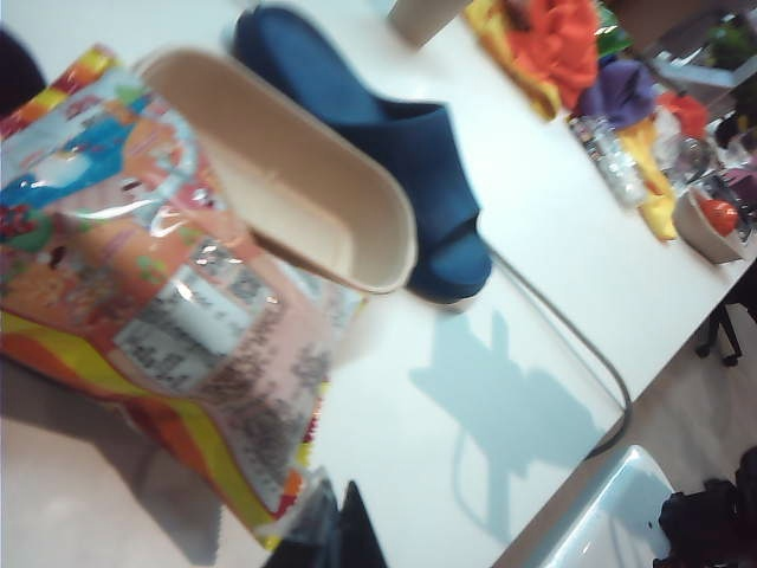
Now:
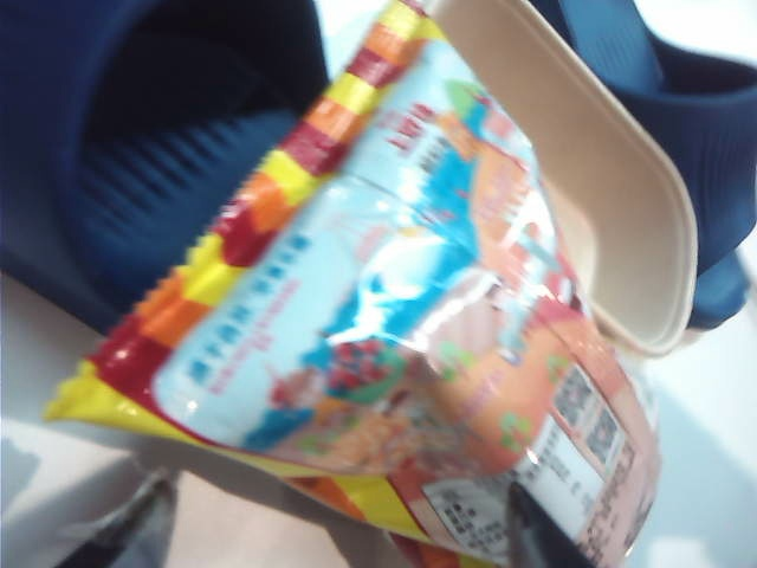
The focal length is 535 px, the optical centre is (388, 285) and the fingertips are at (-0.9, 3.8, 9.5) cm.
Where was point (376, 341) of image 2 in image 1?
[25, 206]
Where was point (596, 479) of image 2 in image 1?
[243, 314]
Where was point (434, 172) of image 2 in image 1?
[92, 126]
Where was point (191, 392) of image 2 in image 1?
out of view
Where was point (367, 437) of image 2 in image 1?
[42, 286]
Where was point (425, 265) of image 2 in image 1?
[71, 170]
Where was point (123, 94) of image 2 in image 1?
out of view
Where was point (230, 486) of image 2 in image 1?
out of view
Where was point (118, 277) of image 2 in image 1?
out of view
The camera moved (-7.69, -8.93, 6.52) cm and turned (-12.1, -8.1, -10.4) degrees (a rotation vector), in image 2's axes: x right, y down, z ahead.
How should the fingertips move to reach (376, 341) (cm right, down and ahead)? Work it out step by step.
Same point in image 1: (25, 206)
Lens distortion: small
Corrected for the turn = (25, 206) rotated by (12.1, 8.1, 10.4) degrees = (136, 39)
Parallax in y = 39 − 341 = -302 px
Pixels from centre = 39 − 285 = -246 px
Depth = (focal length × move down − pixels from centre × move ahead) ÷ parallax = (535 × (-8.93) − (-246) × 6.52) ÷ (-302) = (-4777.55 − (-1603.92)) ÷ (-302) = -3173.63 ÷ (-302) = 10.5 cm
Right of the camera = (x − centre x) × depth ÷ focal length = (376 − 388) × 10.5 ÷ 535 = -0.2 cm
Down from the camera = (y − centre y) × depth ÷ focal length = (341 − 285) × 10.5 ÷ 535 = 1.1 cm
From the fingertips = (right, down, depth) − fingertips = (-0.2, 1.1, 10.5) − (-0.9, 3.8, 9.5) = (0.7, -2.7, 1.0) cm
Would the fingertips close on that exact spot? no
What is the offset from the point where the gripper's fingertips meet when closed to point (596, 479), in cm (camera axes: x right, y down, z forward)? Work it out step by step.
Same point in image 1: (243, 314)
Lens distortion: small
Corrected for the turn = (243, 314) rotated by (12.1, 8.1, 10.4) degrees = (327, 182)
Parallax in y = 182 − 479 = -297 px
Pixels from centre = 182 − 285 = -103 px
Depth = (focal length × move down − pixels from centre × move ahead) ÷ parallax = (535 × (-8.93) − (-103) × 6.52) ÷ (-297) = (-4777.55 − (-671.56)) ÷ (-297) = -4105.99 ÷ (-297) = 13.8 cm
Right of the camera = (x − centre x) × depth ÷ focal length = (596 − 388) × 13.8 ÷ 535 = 5.4 cm
Down from the camera = (y − centre y) × depth ÷ focal length = (479 − 285) × 13.8 ÷ 535 = 5.0 cm
From the fingertips = (right, down, depth) − fingertips = (5.4, 5.0, 13.8) − (-0.9, 3.8, 9.5) = (6.3, 1.2, 4.3) cm
Would the fingertips close on that exact spot? no
